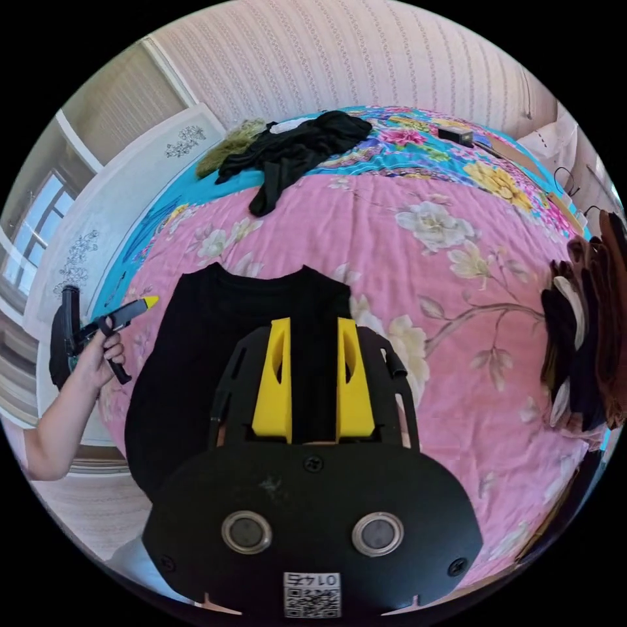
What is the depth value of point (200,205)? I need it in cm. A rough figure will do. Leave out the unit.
46
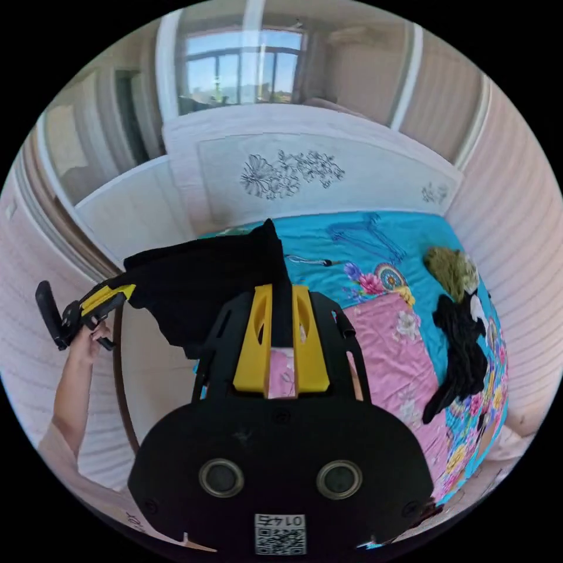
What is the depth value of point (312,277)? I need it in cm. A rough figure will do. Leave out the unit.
61
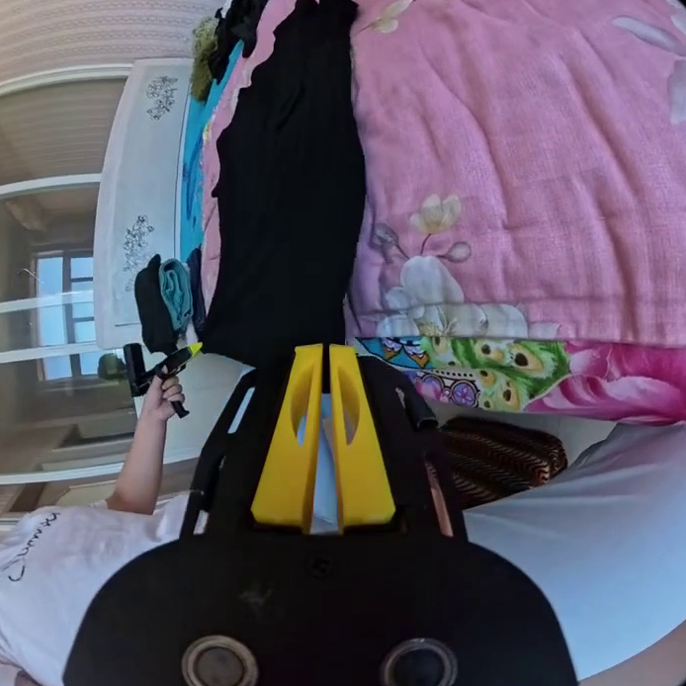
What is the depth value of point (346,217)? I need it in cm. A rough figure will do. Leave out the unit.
23
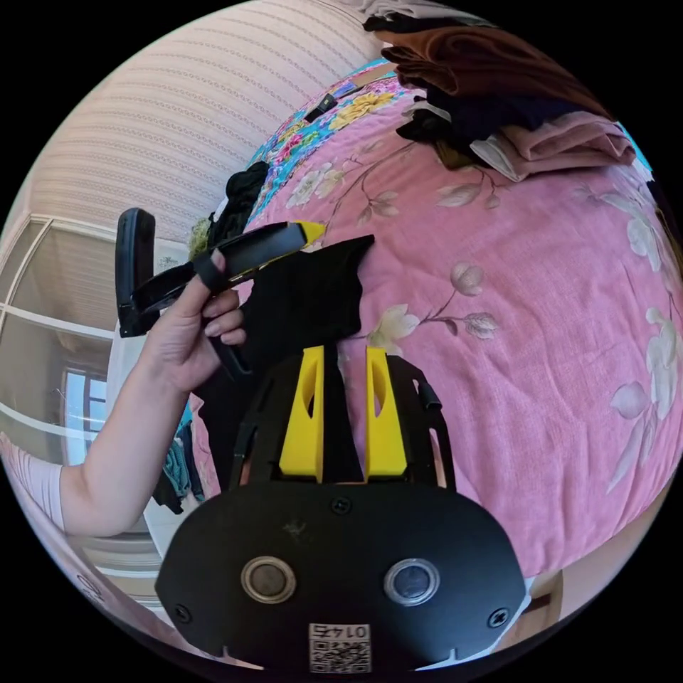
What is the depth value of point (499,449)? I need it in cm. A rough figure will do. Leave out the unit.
10
